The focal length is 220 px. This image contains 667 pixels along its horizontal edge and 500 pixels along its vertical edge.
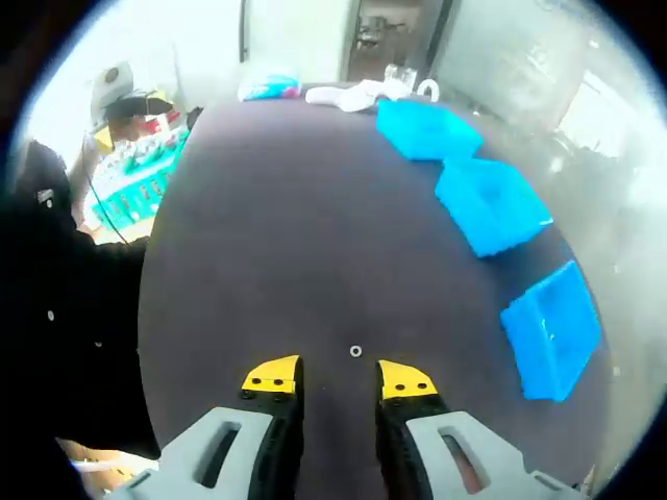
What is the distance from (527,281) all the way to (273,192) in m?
0.333

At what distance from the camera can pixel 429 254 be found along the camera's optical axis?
0.211m

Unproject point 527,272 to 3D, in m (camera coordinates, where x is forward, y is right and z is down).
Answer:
(0.221, 0.246, 0.020)

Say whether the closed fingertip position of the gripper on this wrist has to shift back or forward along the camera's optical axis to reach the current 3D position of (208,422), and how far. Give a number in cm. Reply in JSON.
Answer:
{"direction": "back", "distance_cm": 8.3}

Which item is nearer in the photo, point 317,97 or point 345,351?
point 345,351

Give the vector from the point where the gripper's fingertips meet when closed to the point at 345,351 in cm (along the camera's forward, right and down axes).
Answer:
(2.8, -1.1, 1.5)

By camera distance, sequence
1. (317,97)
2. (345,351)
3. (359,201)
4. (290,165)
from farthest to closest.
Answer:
1. (317,97)
2. (290,165)
3. (359,201)
4. (345,351)

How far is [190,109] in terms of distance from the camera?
3.693ft

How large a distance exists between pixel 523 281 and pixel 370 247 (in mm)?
207

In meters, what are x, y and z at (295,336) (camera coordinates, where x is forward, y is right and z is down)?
(0.156, -0.037, 0.060)

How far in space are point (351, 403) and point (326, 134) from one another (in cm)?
34.1

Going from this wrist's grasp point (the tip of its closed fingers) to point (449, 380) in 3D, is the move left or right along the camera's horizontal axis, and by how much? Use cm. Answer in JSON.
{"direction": "right", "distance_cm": 7.7}

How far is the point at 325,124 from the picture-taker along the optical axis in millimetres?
322

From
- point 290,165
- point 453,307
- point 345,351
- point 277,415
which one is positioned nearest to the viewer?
point 277,415

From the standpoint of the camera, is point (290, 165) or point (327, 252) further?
point (290, 165)

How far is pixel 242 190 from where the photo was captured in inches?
8.85

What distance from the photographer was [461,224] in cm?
23.3

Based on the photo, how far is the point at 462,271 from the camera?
0.675ft

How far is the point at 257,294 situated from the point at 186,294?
0.232ft

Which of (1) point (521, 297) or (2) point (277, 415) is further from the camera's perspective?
(1) point (521, 297)

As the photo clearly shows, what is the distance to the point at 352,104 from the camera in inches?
13.86

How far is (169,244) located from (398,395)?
240 millimetres

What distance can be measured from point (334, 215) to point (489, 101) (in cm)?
58.4

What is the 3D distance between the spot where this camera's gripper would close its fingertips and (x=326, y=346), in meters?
0.039

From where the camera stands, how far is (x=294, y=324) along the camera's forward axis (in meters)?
0.161

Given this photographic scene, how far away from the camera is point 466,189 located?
0.210 m

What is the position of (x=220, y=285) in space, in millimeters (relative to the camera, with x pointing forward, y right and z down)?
(167, -106, 24)
